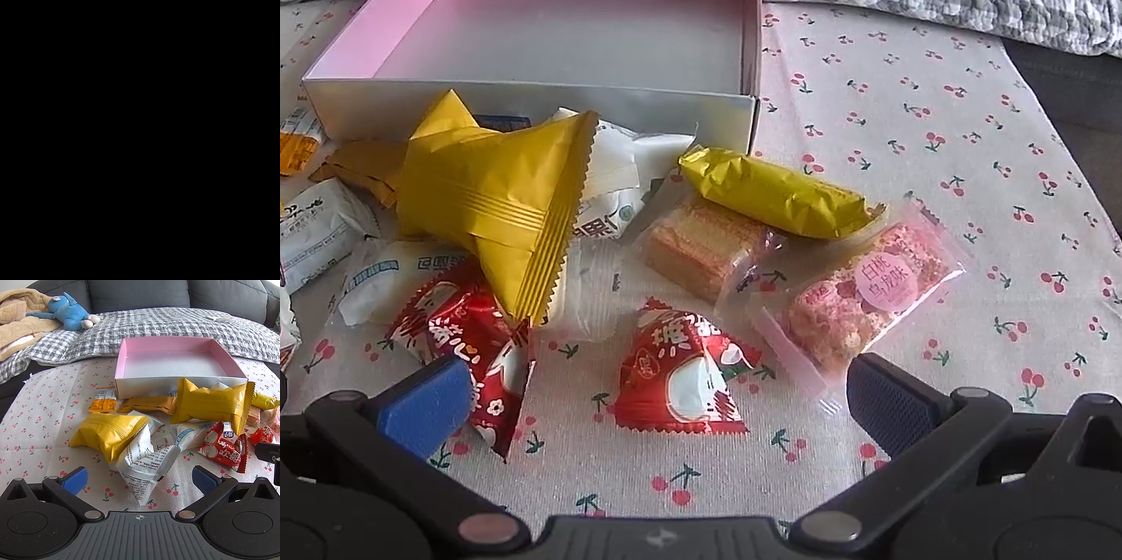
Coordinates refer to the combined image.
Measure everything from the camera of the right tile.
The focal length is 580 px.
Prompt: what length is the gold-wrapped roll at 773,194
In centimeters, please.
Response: 7.8 centimetres

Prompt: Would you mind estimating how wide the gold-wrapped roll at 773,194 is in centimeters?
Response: 2.5 centimetres

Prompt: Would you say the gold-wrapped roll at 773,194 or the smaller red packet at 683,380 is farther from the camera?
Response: the gold-wrapped roll

